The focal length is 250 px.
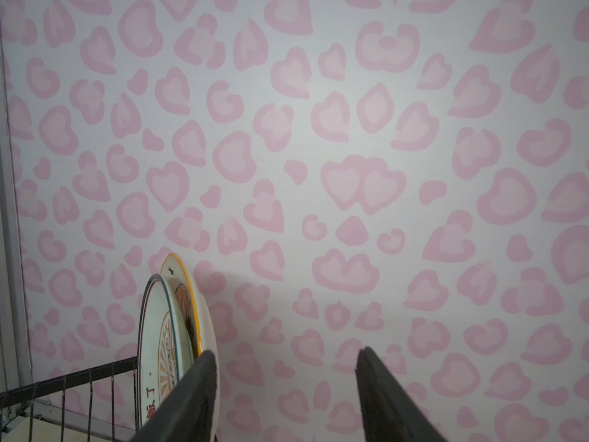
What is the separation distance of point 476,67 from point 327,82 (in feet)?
0.63

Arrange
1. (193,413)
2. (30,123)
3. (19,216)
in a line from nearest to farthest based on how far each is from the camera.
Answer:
(193,413) → (30,123) → (19,216)

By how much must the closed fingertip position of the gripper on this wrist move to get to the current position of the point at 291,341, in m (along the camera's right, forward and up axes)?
(-0.001, 0.323, -0.140)

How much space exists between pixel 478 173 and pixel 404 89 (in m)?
0.15

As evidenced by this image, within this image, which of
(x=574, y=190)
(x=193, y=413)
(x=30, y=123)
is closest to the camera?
(x=193, y=413)

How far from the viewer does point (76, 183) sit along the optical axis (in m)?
0.41

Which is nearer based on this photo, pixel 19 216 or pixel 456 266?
pixel 456 266

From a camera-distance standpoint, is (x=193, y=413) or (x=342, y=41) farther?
(x=342, y=41)

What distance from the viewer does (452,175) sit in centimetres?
35.6

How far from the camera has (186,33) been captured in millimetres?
358

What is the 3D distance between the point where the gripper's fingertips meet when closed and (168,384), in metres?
0.27

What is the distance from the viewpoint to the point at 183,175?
0.39 metres

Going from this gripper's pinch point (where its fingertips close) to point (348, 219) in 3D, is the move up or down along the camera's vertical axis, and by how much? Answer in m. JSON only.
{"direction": "up", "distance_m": 0.053}

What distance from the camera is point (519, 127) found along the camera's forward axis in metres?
0.34

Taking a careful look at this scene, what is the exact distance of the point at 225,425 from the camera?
455 mm

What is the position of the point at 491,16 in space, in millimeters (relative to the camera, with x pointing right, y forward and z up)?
(249, 324, 242)

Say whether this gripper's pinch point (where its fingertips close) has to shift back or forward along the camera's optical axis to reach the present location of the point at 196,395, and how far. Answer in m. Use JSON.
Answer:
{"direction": "back", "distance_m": 0.022}

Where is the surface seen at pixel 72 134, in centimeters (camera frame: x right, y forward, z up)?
(-36.6, 39.2, 13.4)

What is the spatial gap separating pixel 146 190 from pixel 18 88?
0.838ft

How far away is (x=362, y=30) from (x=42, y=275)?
2.177 feet

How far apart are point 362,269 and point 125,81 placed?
45.7cm

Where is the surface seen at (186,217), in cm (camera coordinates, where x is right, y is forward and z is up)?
(-17.9, 40.1, 0.6)

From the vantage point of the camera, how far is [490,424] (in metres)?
0.40

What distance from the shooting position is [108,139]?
1.279 feet

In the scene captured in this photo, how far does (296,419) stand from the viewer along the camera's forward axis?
0.44 m

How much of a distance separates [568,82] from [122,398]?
85.4 cm
